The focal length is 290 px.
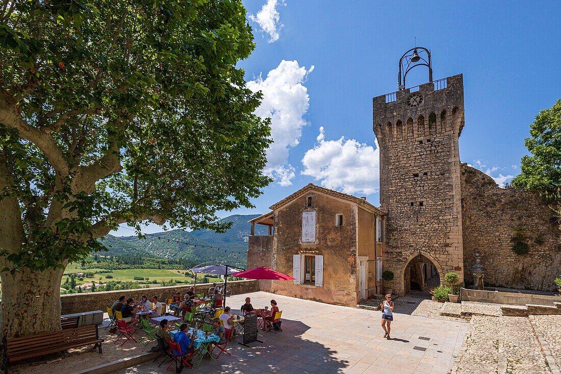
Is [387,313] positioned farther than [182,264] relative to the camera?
No

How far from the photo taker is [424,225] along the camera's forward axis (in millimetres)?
18719

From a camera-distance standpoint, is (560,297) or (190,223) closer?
(190,223)

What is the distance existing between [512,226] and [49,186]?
80.4 feet

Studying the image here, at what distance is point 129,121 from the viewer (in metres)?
6.75

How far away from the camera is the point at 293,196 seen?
18.3 meters

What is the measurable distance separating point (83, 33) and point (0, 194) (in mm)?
3967

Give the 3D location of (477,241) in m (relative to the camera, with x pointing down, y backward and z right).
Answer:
(3.77, -20.08, 13.60)

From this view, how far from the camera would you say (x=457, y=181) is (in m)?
18.0

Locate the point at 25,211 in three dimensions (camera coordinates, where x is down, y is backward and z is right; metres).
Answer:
(0.67, -7.95, -6.97)

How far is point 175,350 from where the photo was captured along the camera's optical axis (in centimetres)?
663

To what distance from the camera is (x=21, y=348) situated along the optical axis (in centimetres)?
628

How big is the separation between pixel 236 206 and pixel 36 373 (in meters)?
6.32

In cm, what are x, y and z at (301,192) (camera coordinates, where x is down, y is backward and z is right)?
(35, -1803, 131)

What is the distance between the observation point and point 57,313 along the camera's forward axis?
7.25 metres

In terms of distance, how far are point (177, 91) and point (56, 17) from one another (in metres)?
2.55

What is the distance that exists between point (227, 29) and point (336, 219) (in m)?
12.1

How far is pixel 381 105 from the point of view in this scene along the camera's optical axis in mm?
21406

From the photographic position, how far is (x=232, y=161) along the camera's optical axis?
900 centimetres

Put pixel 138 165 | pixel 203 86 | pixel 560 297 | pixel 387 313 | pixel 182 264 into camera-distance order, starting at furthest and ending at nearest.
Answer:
pixel 182 264 → pixel 560 297 → pixel 387 313 → pixel 138 165 → pixel 203 86

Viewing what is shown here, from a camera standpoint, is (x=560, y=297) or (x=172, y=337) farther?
(x=560, y=297)

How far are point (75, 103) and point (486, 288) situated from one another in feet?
75.4

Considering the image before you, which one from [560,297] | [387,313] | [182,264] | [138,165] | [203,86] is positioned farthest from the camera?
[182,264]
